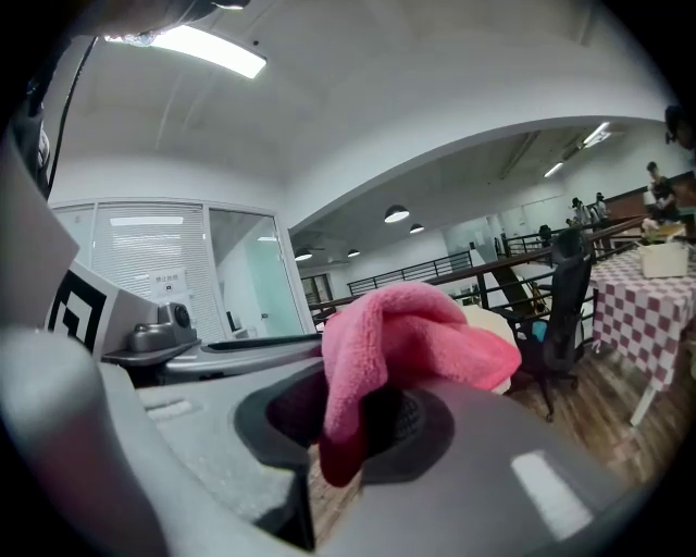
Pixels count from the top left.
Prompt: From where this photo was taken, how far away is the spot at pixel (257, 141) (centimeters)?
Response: about 208.4 cm

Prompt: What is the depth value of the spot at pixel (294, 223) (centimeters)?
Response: about 238.4 cm

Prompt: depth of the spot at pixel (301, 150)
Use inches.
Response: about 87.7 in

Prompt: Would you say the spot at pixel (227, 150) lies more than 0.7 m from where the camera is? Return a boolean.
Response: true

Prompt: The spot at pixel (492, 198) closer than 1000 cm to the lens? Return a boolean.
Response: true

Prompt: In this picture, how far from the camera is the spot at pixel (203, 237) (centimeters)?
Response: about 138.1 cm

